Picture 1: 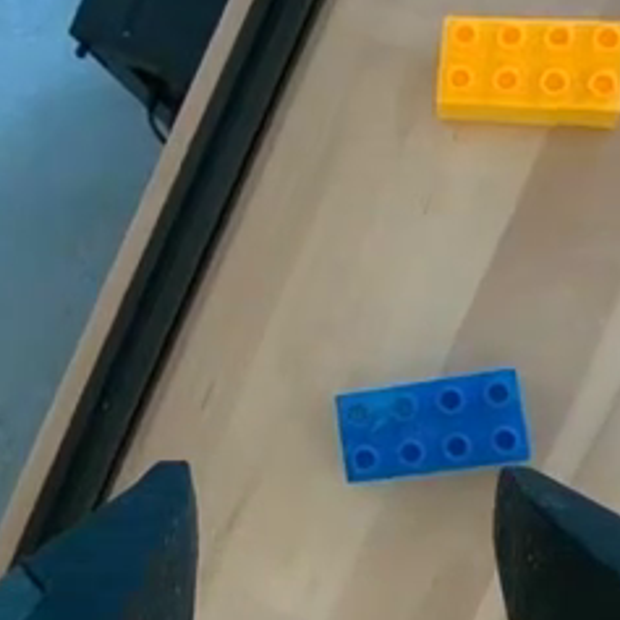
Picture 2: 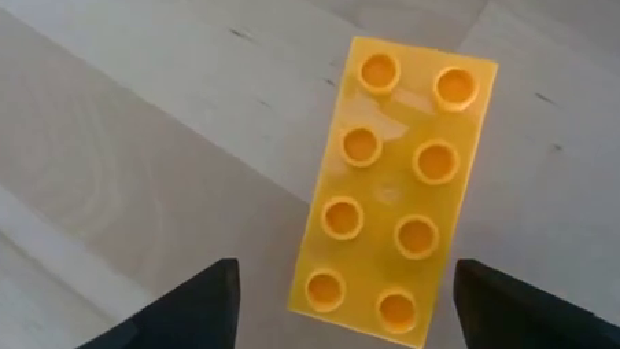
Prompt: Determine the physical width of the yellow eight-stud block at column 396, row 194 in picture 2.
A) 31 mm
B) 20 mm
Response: A

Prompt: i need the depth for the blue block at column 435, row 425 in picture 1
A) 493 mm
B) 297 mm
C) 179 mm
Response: B

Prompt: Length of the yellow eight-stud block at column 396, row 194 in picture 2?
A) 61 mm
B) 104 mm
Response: A

